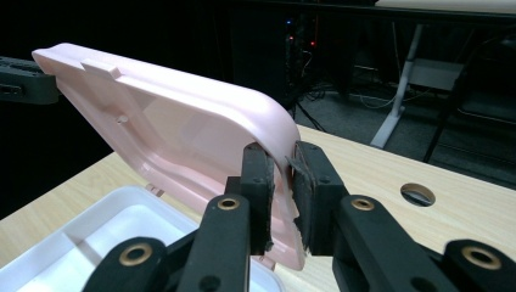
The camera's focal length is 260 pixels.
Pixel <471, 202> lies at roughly 39.9 cm from the camera.
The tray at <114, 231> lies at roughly 39.3 cm from the camera.
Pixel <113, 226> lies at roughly 40.0 cm from the camera.
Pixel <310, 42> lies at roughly 195.2 cm from the camera.
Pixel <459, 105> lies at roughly 102.3 cm from the camera.
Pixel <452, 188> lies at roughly 42.4 cm from the camera.
